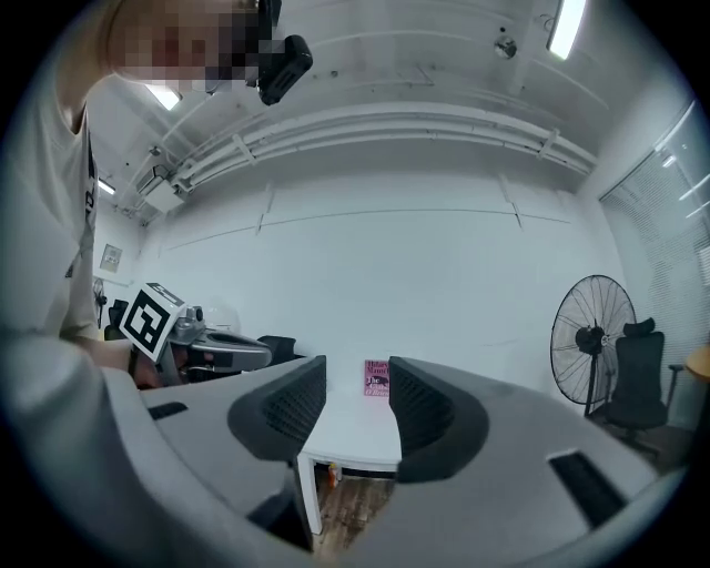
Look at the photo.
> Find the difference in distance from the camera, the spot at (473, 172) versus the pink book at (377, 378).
Around 1.1 ft deeper.
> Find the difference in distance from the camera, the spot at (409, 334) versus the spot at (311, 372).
Around 3.2 ft deeper.
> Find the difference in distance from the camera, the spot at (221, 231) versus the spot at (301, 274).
Around 1.2 ft deeper.
